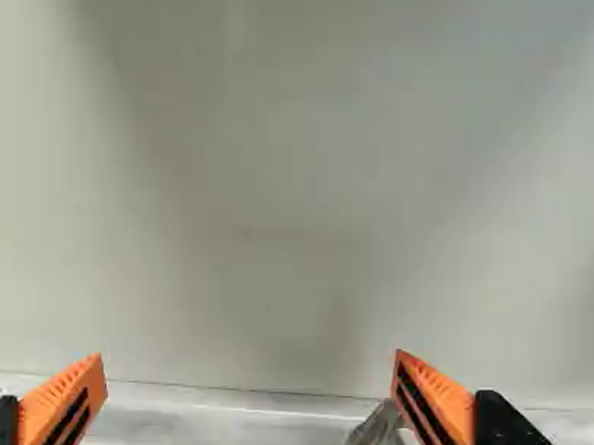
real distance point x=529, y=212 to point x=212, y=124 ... 8 inches
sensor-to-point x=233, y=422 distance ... 14 inches
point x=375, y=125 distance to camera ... 9 inches
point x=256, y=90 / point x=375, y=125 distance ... 3 inches
